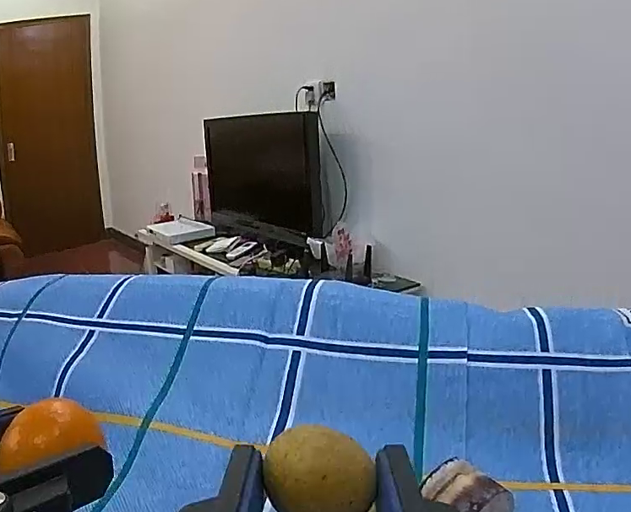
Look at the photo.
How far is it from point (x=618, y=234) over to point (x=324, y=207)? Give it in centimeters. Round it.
Point (x=618, y=234) and point (x=324, y=207) are 104 cm apart.

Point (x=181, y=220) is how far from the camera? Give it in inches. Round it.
Point (x=181, y=220) sits 97 in from the camera.

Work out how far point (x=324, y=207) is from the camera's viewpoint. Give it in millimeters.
In this image, the depth of point (x=324, y=207) is roughly 1859 mm.

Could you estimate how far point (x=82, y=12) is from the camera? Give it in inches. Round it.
The distance between the lens and point (x=82, y=12) is 151 in.

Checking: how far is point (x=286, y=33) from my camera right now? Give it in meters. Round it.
In this image, the depth of point (x=286, y=33) is roughly 1.93 m.

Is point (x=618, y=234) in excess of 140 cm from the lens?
No

